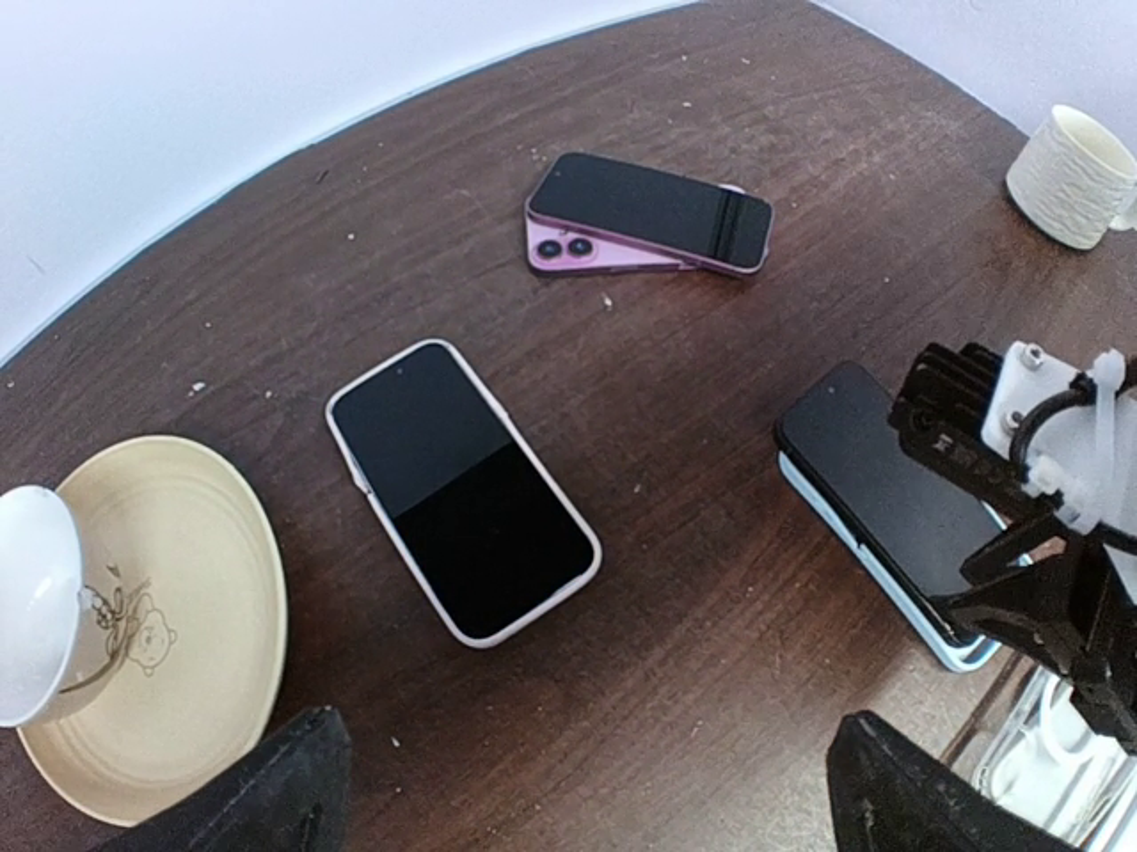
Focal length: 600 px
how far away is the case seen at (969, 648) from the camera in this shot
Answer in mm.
233 millimeters

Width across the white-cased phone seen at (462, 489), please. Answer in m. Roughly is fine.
0.08 meters

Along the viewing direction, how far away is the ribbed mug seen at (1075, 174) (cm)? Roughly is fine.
32 centimeters

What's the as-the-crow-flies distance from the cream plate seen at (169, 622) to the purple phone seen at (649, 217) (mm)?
351 millimeters

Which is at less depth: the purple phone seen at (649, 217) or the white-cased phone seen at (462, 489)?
the white-cased phone

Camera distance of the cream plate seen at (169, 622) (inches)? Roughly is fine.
10 inches

